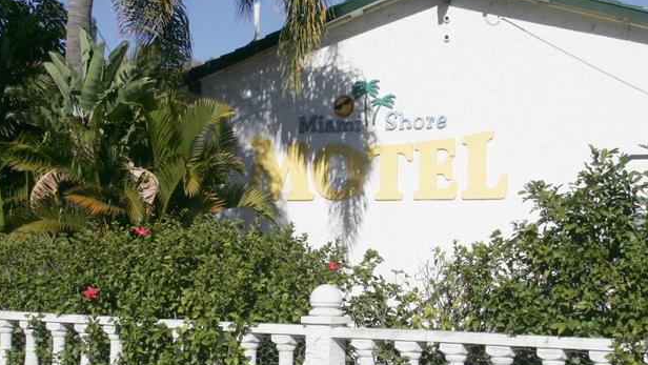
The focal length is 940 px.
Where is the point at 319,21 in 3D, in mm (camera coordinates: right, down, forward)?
(-57, -1909, 11157)

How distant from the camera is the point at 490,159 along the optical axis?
1127cm

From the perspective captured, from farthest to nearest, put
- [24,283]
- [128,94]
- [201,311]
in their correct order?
1. [128,94]
2. [24,283]
3. [201,311]

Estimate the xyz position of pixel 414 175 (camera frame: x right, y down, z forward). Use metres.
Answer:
(1.15, -0.09, 11.86)

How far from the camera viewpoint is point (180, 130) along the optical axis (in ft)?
33.7

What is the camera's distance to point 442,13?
11.7 metres

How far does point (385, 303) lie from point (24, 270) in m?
3.17

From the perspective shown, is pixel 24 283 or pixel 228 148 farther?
pixel 228 148

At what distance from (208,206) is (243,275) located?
4777 millimetres

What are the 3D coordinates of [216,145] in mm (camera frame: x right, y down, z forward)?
(-1289, -440, 11208)

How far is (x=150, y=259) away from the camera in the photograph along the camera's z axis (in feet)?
21.5

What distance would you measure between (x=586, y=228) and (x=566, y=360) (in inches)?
29.4

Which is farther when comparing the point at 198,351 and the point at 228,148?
the point at 228,148

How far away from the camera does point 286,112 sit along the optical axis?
1290cm

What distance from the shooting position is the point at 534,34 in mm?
11133

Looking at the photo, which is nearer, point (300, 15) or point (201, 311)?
point (201, 311)

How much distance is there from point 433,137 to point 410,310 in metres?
5.89

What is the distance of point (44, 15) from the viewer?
13.6 meters

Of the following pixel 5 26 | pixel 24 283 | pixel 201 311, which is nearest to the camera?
pixel 201 311

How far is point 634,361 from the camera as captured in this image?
15.8ft

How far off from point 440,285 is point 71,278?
2.94 m

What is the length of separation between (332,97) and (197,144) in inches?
97.1

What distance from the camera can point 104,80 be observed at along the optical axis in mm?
10262
